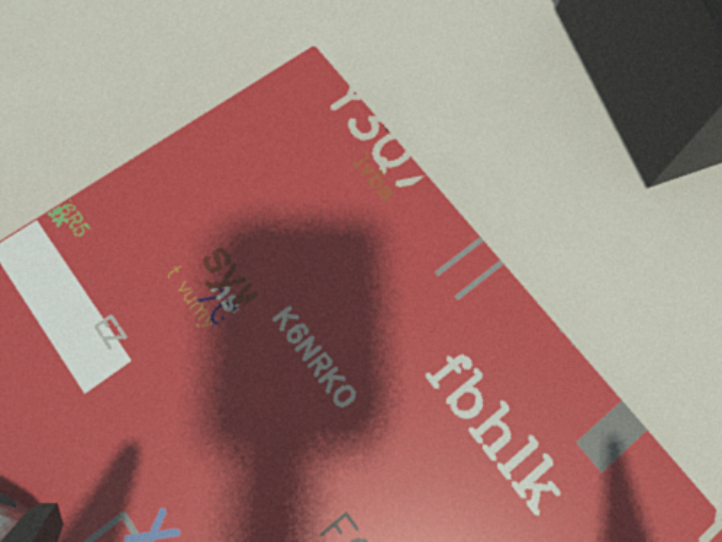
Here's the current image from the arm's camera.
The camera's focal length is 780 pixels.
What's the left-right and up-down distance between where the gripper is pointing and the point at (x=438, y=522) in centimetres?
right: 0.5 / down: 4.1
Approach-axis distance from fingertips to the point at (x=438, y=522), please. I need it in centimetres.
3.5
